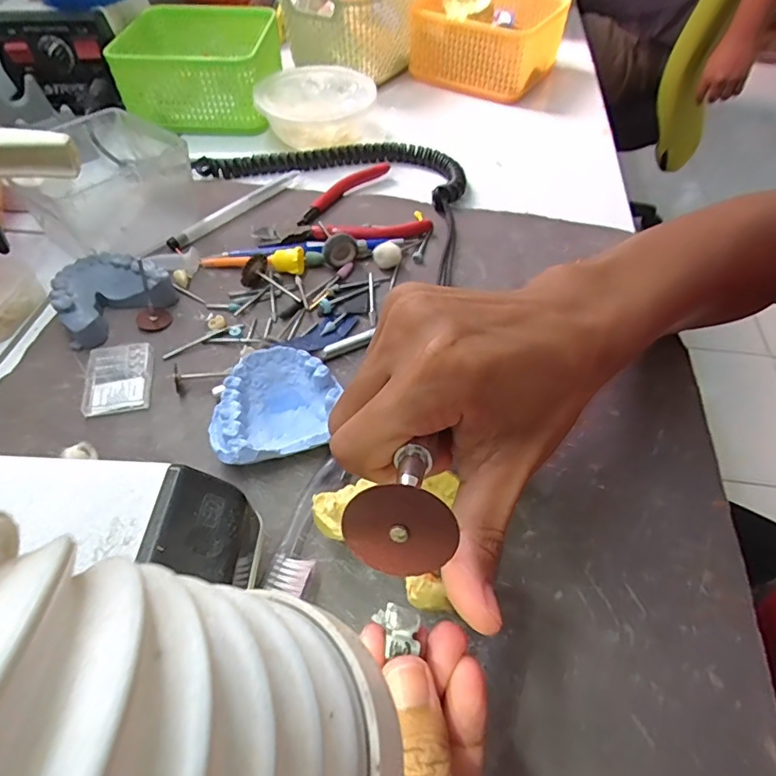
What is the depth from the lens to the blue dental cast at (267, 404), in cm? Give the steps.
Edge pixels: (214, 407), (333, 406)
True size across the view ≈ 6.2 cm
Size in pixels = sqrt((333 - 214)^2 + (407 - 406)^2) = 119 px
Focal length ≈ 520 px
Depth = focal length * true size / size in pixels = 520 * 6.2 / 119 = 27.1 cm
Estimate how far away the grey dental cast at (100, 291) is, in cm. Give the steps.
Edge pixels: (64, 328), (168, 273)
True size across the view ≈ 7.4 cm
Size in pixels = sqrt((168 - 64)^2 + (328 - 273)^2) = 118 px
Depth = focal length * true size / size in pixels = 520 * 7.4 / 118 = 32.6 cm
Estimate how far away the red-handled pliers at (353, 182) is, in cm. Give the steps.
Edge pixels: (284, 237), (429, 234)
True size across the view ≈ 11.4 cm
Size in pixels = sqrt((429 - 284)^2 + (237 - 234)^2) = 145 px
Depth = focal length * true size / size in pixels = 520 * 11.4 / 145 = 40.9 cm
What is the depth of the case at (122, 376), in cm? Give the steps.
Edge pixels: (117, 345), (117, 414)
True size across the view ≈ 3.9 cm
Size in pixels = 414 - 345 = 69 px
Depth = focal length * true size / size in pixels = 520 * 3.9 / 69 = 29.4 cm
